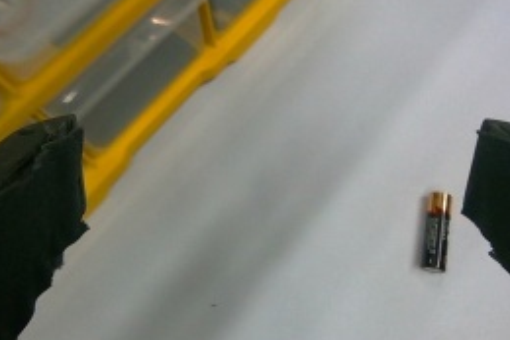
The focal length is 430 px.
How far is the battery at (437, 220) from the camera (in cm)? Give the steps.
Real span ≈ 4.8 cm
Endpoints: (433, 270), (440, 191)
Span in pixels = sqrt((440 - 433)^2 + (270 - 191)^2) = 79 px
Depth = focal length * real span / span in pixels = 430 * 4.8 / 79 = 26.1 cm
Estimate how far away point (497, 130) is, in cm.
8.4
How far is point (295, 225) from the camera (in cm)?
28.3
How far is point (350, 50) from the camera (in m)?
0.335
